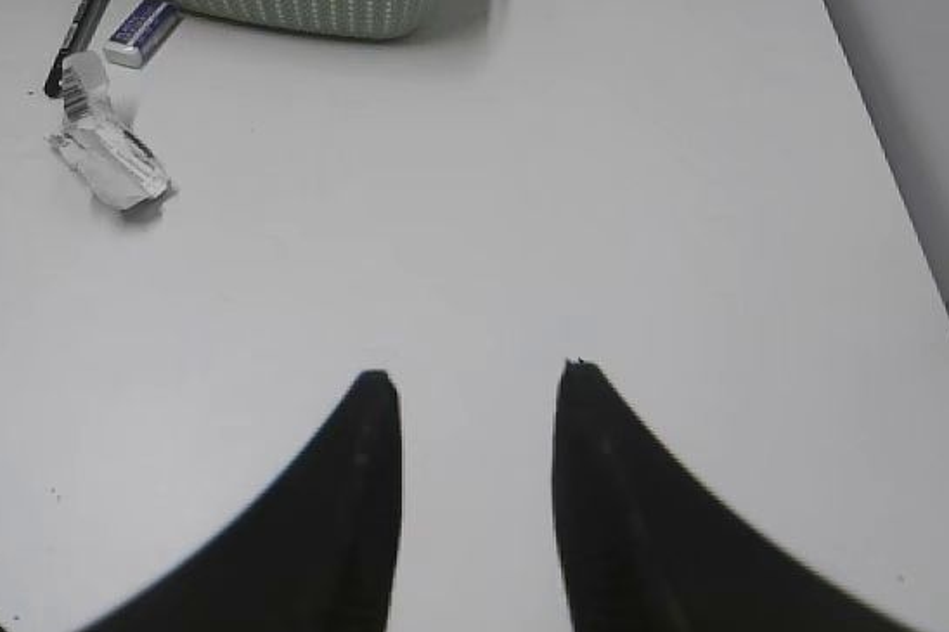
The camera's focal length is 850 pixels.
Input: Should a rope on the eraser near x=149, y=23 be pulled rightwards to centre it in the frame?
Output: Yes
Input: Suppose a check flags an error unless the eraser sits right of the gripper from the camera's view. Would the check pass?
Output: No
